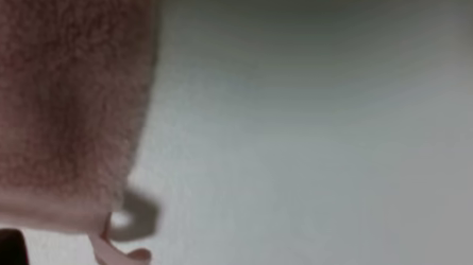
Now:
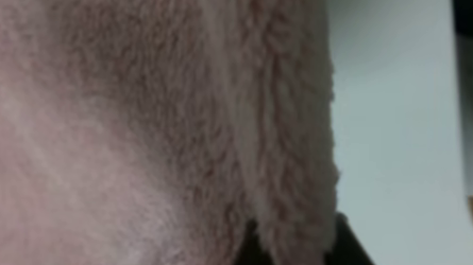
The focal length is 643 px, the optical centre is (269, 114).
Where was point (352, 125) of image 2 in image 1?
out of view
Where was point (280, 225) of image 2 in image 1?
moved
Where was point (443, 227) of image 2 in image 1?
out of view
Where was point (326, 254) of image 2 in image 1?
on the gripper
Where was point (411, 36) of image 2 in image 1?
out of view
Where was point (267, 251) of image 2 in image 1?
on the gripper
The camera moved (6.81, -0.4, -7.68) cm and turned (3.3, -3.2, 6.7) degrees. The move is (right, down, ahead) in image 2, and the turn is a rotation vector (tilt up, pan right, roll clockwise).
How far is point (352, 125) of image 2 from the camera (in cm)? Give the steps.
Same point in image 1: out of view, so can't triangulate
Depth ≈ 26.0 cm
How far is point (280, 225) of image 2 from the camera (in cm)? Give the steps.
Same point in image 1: it moved, so can't triangulate
Depth ≈ 10.5 cm
